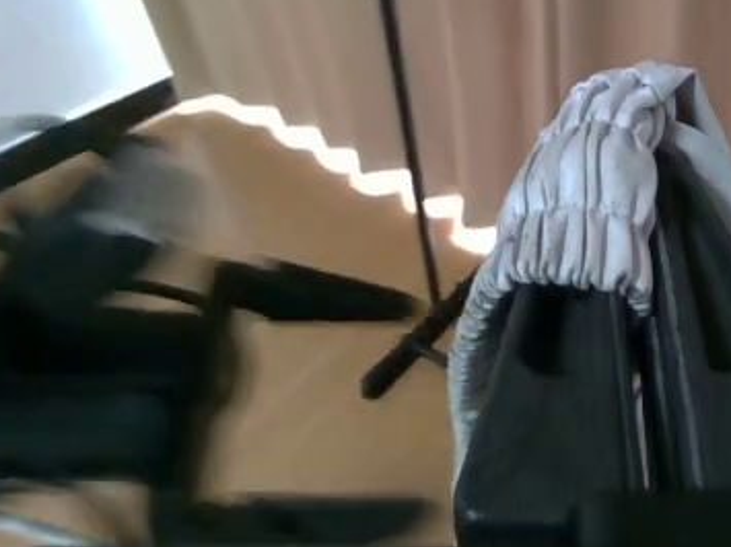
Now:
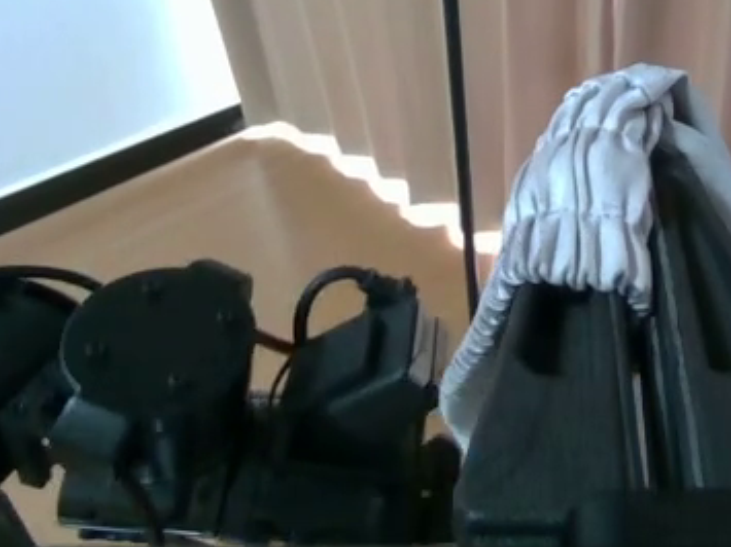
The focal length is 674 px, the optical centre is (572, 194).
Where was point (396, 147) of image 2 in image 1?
[341, 115]
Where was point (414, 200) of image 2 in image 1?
[365, 169]
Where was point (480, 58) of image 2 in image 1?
[420, 16]
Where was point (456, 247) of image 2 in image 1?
[409, 214]
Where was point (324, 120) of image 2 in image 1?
[263, 90]
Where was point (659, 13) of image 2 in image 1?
out of view
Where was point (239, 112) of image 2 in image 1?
[170, 86]
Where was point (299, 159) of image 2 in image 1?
[239, 132]
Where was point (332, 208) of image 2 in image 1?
[280, 182]
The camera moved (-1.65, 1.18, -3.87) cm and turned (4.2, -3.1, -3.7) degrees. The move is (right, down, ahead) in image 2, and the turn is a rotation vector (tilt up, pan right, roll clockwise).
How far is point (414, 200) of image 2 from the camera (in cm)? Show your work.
In image 1: (365, 169)
Lens distortion: small
Without the rotation = (365, 169) rotated by (-4.2, 3.1, 3.7) degrees = (405, 206)
Disparity in x = 405 − 414 = -9 px, too small to triangulate
Estimated depth ≈ 167.0 cm
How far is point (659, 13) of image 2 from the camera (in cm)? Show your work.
In image 1: out of view, so can't triangulate
Estimated depth ≈ 102.3 cm
